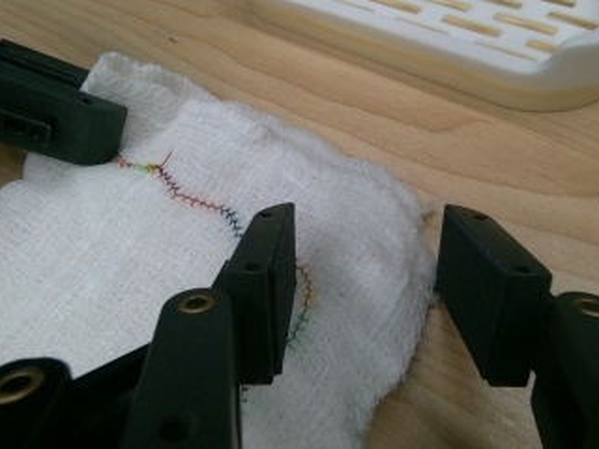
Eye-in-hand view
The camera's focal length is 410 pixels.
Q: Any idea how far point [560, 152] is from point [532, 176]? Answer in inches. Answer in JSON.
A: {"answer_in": 0.5}
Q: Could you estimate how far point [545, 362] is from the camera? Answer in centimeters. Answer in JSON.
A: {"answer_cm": 6.4}
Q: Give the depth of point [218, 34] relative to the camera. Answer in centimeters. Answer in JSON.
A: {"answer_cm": 18.4}
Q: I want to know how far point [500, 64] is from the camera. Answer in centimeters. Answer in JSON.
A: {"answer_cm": 12.4}
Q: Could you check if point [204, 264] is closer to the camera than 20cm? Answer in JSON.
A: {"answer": true}
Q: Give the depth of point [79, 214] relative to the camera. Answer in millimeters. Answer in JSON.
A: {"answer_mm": 126}
